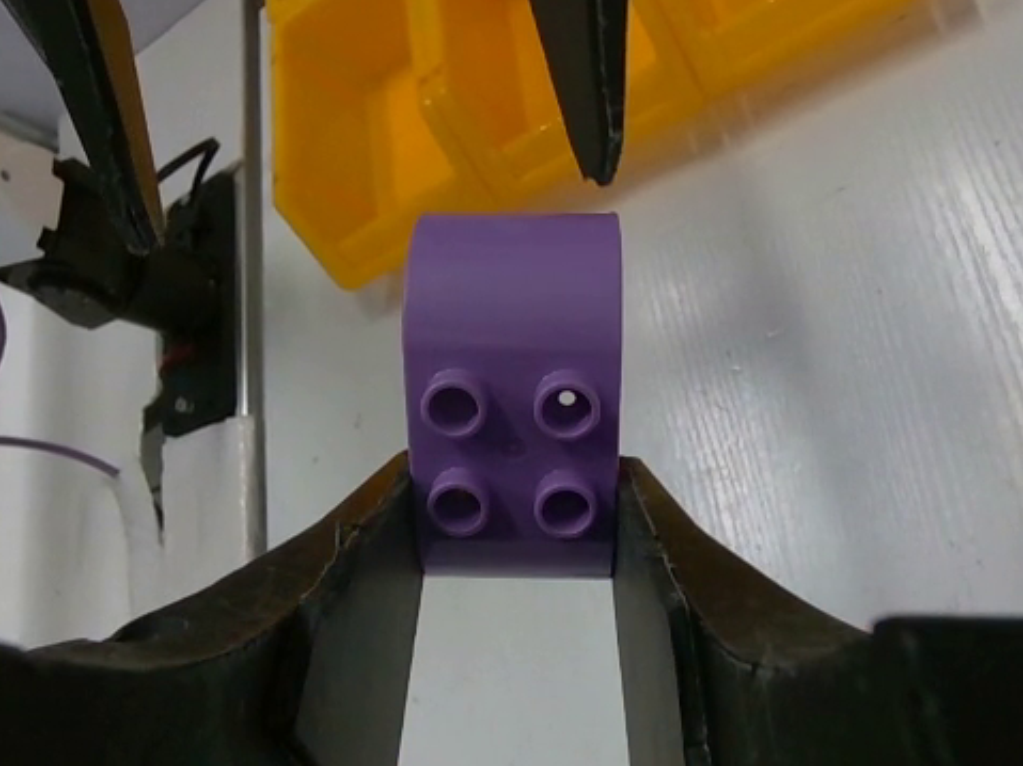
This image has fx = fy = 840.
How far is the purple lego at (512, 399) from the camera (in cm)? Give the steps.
True size ≈ 5.6 cm
Endpoints: (512, 218), (512, 575)
Apparent size = 575 - 218 = 357 px
Distance = focal length × true size / apparent size = 840 × 5.6 / 357 = 13.2 cm
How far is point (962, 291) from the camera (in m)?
0.340
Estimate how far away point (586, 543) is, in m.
0.130
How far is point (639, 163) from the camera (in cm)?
44.2
